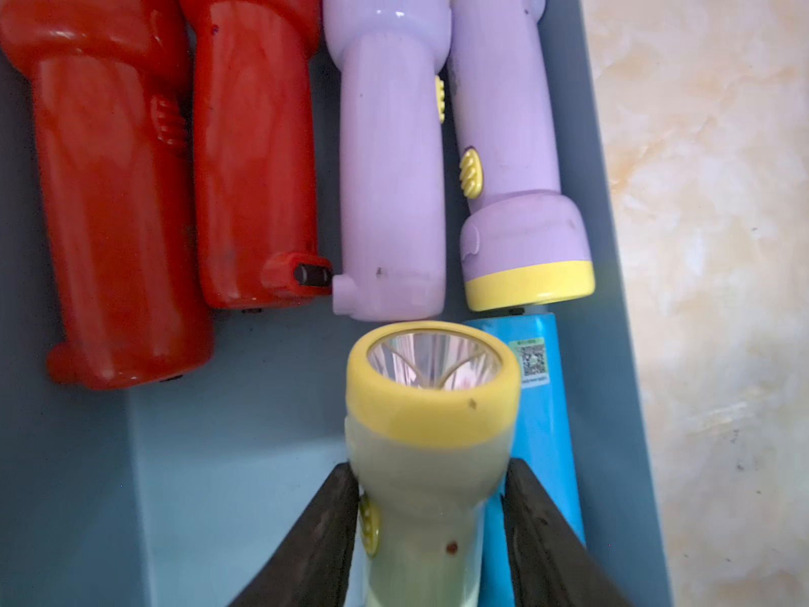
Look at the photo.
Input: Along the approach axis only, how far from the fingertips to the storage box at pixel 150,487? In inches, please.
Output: 0.6 inches.
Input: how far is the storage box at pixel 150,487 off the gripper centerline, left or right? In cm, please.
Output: 9.7 centimetres to the left.
